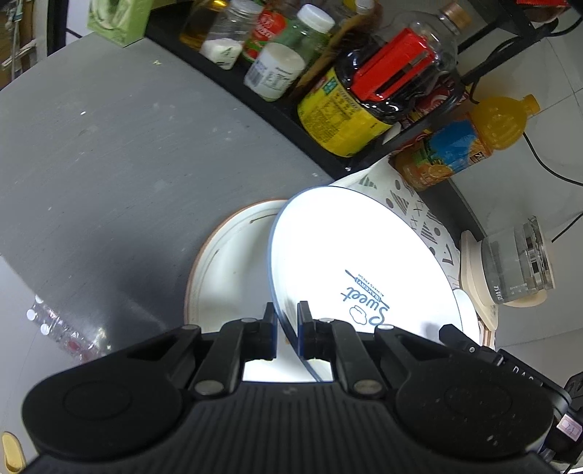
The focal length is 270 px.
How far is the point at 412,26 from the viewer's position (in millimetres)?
168

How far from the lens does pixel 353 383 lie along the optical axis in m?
0.06

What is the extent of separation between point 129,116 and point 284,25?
0.20 metres

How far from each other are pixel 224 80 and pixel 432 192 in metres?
0.41

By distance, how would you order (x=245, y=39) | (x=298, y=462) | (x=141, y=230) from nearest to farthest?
(x=298, y=462) → (x=141, y=230) → (x=245, y=39)

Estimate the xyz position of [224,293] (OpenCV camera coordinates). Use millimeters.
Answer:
(-46, 36, 190)

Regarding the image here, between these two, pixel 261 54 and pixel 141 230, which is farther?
pixel 261 54

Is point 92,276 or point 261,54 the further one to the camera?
point 261,54

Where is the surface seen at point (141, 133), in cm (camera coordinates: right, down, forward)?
(-13.9, -10.4, 21.7)

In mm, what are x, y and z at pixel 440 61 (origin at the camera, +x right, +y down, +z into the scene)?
(153, -183, 197)

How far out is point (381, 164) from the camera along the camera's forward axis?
39.1 cm

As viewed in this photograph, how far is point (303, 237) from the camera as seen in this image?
193 millimetres

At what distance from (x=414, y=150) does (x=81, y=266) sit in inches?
18.19

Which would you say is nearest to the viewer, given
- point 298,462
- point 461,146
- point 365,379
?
point 298,462

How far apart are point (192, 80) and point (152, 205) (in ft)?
0.56

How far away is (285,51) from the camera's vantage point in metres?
0.25

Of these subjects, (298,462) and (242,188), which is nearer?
(298,462)

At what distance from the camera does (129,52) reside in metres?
0.23

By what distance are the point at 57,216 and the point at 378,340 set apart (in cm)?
23.4

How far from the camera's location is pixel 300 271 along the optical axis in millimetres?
184

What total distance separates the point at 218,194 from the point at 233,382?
0.671 feet

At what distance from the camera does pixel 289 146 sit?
0.31 m

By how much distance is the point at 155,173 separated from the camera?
0.21 metres
